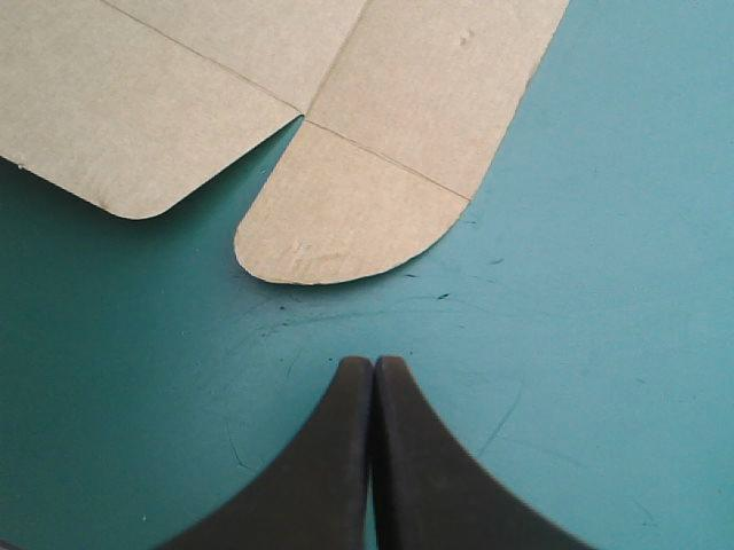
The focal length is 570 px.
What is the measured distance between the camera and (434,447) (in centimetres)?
8.4

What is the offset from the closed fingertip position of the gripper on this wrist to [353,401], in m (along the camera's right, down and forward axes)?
(-0.003, -0.006, -0.025)

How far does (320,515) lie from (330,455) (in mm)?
15

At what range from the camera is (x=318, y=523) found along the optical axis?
6.4cm

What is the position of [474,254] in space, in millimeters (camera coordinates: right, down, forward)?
(37, 2, 194)

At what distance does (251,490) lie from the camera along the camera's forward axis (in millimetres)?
72

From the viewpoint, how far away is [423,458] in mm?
81

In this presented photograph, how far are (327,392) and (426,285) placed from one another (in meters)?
0.095

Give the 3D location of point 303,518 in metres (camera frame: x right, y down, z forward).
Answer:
(-0.007, 0.031, 0.065)

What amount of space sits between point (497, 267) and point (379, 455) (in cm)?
11.0

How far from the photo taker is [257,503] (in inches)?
2.68

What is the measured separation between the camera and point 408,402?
0.097m

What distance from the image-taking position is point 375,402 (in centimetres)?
10.0

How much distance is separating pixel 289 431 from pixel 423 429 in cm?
9.8

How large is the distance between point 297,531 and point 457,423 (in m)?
0.125

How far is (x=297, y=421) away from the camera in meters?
0.178

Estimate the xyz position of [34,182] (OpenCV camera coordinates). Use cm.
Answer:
(-11.3, -2.2, 19.5)

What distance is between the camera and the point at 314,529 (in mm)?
62
